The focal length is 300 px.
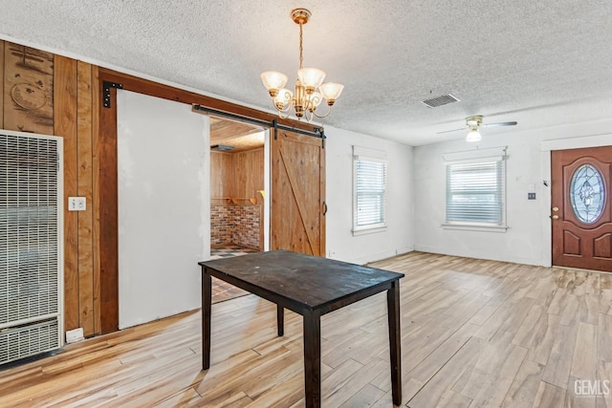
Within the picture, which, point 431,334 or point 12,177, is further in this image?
point 431,334

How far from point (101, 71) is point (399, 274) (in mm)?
3025

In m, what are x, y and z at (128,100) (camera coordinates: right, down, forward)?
(-1.68, -0.98, 2.86)

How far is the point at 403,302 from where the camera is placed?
3.58 meters

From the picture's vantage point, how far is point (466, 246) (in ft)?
20.3

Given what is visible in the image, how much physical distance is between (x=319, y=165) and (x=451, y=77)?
7.41 feet

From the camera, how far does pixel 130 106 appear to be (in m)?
2.87

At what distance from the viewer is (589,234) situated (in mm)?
4867

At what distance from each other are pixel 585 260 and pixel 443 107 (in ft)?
11.9

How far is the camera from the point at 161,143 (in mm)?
3066

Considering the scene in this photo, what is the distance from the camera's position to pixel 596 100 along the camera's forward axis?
378 cm

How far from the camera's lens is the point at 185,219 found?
3264 mm

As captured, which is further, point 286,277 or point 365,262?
point 365,262

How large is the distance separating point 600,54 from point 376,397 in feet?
10.8

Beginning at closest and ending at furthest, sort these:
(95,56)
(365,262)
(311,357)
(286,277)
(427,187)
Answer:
(311,357)
(286,277)
(95,56)
(365,262)
(427,187)

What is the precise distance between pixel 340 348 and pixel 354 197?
3.29m

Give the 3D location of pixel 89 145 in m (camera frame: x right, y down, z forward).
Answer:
(-1.90, -0.51, 2.64)

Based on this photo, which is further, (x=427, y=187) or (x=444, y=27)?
(x=427, y=187)

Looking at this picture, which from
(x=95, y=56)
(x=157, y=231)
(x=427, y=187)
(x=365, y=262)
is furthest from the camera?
(x=427, y=187)

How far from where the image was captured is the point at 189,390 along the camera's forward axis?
1.94 meters

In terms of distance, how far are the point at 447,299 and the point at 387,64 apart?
109 inches

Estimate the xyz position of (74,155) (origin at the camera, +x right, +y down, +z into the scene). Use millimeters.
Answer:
(-1965, -413, 2559)

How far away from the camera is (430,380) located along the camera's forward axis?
204 cm
